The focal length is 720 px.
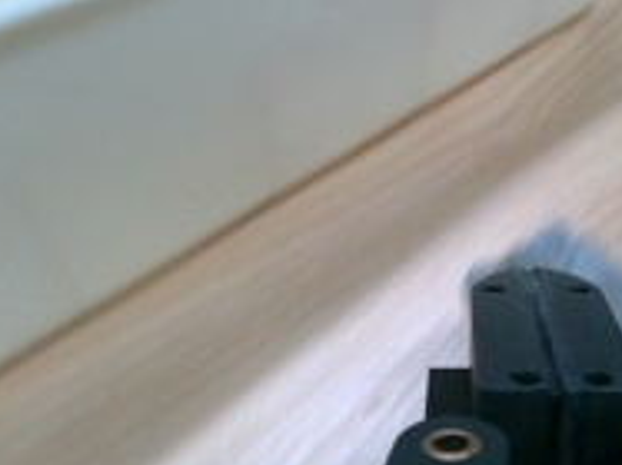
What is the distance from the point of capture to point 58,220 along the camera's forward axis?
0.16 m

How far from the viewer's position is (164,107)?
0.527 ft

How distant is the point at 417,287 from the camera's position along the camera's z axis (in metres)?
0.18

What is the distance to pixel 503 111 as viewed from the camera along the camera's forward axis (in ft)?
0.76

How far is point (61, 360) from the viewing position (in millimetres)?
176

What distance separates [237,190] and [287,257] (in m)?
0.02

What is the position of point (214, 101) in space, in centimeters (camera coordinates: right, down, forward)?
(-2.0, -2.8, 16.8)

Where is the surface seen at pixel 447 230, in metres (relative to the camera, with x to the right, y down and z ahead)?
(0.037, -0.001, 0.195)

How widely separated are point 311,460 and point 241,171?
0.241ft

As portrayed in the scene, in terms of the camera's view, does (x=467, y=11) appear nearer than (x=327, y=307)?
No

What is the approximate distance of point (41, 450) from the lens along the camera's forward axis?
0.16 metres

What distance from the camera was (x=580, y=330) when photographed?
0.07 m

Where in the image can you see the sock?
(587,257)

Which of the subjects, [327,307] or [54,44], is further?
[327,307]

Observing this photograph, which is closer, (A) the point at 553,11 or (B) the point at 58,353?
(B) the point at 58,353

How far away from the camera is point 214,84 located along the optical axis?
0.17 m

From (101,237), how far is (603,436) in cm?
13.1

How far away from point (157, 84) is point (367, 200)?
71 millimetres
